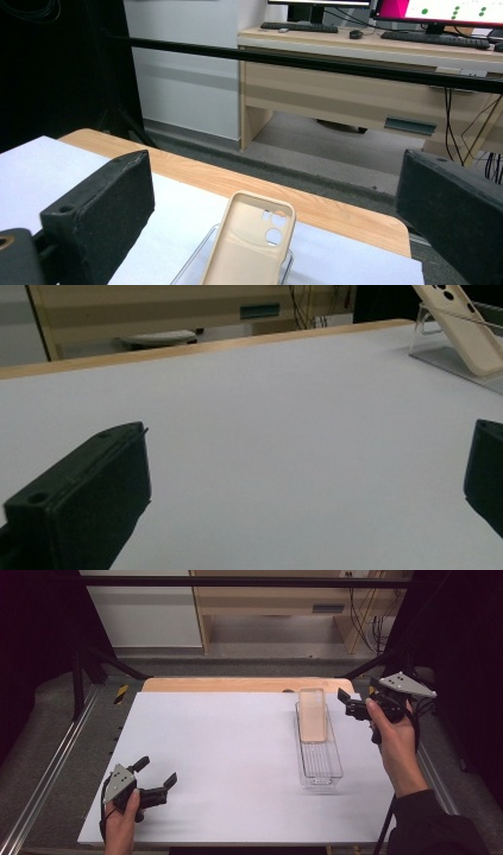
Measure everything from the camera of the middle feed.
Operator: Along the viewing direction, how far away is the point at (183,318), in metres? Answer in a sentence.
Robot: The point at (183,318) has a depth from the camera of 1.467m.
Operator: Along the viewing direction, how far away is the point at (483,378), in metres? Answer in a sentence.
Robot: The point at (483,378) has a depth from the camera of 0.402m.
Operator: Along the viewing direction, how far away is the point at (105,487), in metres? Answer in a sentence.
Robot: The point at (105,487) has a depth from the camera of 0.074m.
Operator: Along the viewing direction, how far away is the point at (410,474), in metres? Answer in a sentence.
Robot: The point at (410,474) has a depth from the camera of 0.249m.
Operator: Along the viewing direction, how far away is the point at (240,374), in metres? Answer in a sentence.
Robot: The point at (240,374) has a depth from the camera of 0.399m.
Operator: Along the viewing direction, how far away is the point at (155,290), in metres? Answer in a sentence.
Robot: The point at (155,290) has a depth from the camera of 1.356m.
